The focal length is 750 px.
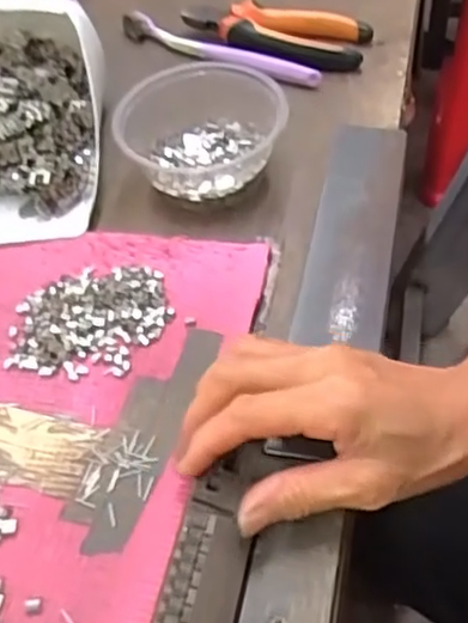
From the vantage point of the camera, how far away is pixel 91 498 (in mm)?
357

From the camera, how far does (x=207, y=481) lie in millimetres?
342

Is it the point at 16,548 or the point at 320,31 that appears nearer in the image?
the point at 16,548

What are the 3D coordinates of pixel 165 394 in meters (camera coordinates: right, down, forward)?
(-0.034, 0.041, 0.387)

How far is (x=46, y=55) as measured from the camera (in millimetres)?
519

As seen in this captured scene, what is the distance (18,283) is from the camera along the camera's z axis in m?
0.440

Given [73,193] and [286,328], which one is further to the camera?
[73,193]

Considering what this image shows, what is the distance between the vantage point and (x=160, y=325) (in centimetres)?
40.8

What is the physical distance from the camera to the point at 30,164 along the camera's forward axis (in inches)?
18.70

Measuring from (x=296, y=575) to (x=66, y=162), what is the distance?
28.7 centimetres

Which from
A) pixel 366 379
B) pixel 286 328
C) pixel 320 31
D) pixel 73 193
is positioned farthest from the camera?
pixel 320 31

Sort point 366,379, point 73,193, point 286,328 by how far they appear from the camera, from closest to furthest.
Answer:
point 366,379, point 286,328, point 73,193

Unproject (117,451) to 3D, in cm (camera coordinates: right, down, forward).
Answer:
(-5.5, 6.7, 36.9)

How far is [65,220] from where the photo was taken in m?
0.468

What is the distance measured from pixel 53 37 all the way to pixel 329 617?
16.63 inches

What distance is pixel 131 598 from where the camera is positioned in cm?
32.8

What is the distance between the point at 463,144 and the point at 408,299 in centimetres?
62.7

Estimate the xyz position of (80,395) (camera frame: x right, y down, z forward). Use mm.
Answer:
(-78, 42, 391)

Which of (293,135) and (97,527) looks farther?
(293,135)

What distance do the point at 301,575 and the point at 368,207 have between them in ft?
0.712

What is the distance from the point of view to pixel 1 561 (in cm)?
34.2

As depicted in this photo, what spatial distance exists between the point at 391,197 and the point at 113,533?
246 mm

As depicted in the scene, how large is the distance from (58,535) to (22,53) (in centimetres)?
32.8
